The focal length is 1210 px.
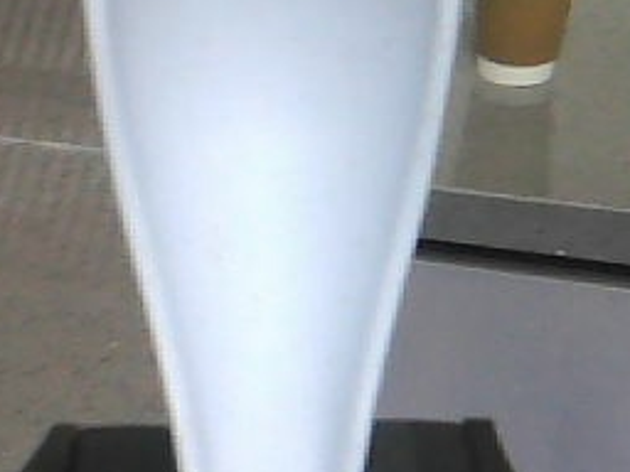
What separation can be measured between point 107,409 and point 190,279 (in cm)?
53.0

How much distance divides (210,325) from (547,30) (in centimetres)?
82.0

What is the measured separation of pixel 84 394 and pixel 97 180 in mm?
234

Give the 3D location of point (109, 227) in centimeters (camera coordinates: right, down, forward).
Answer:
(-13.5, -0.5, 79.2)

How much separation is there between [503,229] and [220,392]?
2.279 ft

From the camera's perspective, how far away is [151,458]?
0.11 metres

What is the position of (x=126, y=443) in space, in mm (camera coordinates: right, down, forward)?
(-18, 20, 115)

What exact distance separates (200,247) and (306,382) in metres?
0.02

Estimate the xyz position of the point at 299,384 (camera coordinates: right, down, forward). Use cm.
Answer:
(-0.2, 1.4, 11.3)

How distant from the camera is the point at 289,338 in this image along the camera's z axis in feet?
0.38

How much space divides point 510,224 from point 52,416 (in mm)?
326

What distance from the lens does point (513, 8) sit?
887mm

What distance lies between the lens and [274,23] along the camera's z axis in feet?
0.41

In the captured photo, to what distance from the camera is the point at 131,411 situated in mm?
631

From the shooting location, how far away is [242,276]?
0.396ft

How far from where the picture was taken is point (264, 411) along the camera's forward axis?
11.1cm

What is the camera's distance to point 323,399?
11.2cm

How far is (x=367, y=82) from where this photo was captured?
0.405 feet
